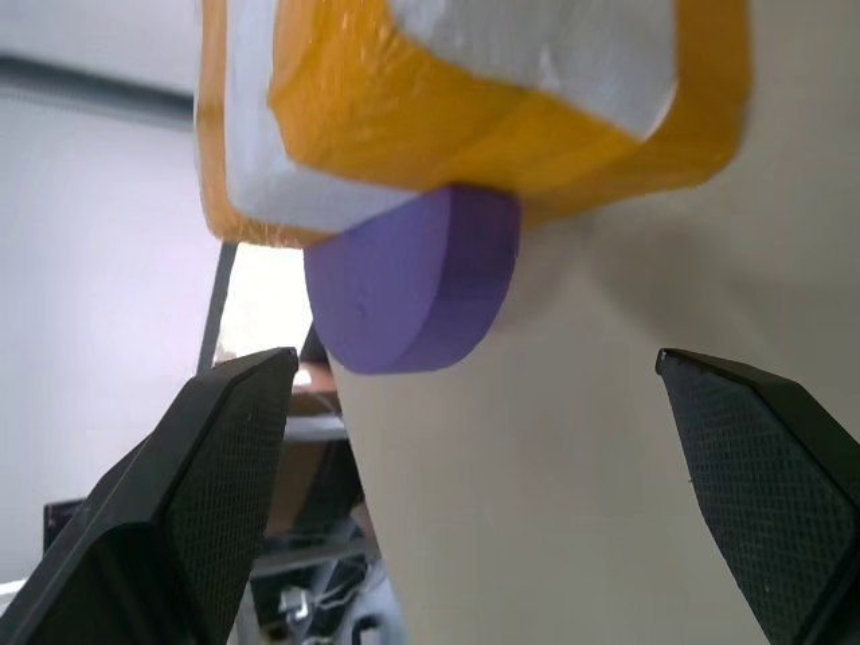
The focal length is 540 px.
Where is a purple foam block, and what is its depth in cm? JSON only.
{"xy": [419, 258], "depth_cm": 15.1}
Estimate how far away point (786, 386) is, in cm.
7.5
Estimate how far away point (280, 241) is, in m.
0.209
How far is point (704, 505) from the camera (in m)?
0.087
